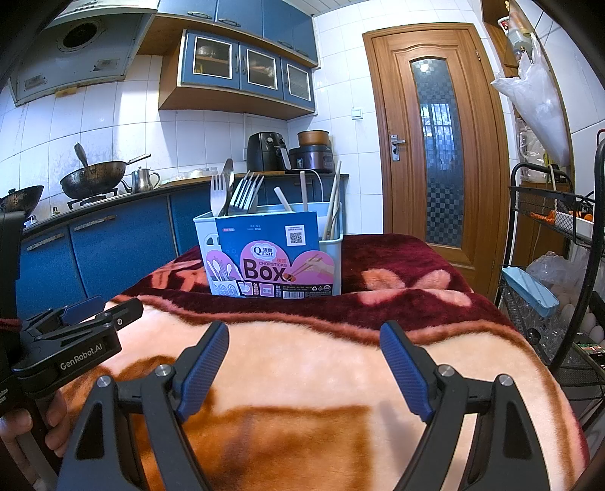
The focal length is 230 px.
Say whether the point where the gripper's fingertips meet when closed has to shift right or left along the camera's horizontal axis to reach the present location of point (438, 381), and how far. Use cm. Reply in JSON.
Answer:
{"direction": "right", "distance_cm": 4.9}

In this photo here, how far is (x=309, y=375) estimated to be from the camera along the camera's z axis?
0.16 meters

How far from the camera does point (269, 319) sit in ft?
0.79

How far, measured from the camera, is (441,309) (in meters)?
0.22

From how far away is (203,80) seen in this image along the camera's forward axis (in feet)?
2.68

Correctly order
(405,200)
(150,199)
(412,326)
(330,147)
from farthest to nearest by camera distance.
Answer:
(330,147)
(405,200)
(150,199)
(412,326)

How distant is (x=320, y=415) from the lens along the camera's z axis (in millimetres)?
126

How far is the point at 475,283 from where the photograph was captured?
3.968 feet

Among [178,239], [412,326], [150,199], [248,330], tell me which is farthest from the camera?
[178,239]

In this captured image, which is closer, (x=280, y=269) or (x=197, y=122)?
(x=280, y=269)

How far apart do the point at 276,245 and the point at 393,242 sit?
328 millimetres

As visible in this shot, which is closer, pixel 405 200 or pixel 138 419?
pixel 138 419

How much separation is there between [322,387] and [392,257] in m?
0.30

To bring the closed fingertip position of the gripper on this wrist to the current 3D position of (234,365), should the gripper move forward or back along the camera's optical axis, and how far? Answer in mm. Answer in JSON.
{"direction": "forward", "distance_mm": 48}

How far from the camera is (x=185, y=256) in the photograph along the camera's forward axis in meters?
0.51

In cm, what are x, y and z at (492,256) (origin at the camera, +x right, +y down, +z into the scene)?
(118.1, -3.5, 109.1)

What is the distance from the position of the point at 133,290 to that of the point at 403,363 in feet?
1.43

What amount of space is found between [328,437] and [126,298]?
0.37 m

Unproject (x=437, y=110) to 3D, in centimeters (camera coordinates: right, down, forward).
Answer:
(83.7, -94.6, 103.6)

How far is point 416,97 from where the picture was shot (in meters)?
1.07

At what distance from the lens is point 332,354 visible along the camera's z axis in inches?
7.22

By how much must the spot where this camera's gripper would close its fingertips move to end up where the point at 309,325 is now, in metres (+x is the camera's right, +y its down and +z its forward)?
(0.006, 0.026, 0.097)

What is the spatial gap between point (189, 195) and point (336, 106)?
51.65 inches

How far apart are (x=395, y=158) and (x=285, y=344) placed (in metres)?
1.48

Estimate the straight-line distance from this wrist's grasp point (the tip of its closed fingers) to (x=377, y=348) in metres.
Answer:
0.09

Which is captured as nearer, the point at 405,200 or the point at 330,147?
the point at 405,200

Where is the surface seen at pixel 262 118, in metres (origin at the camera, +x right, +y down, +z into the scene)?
(-0.307, -1.103, 1.518)
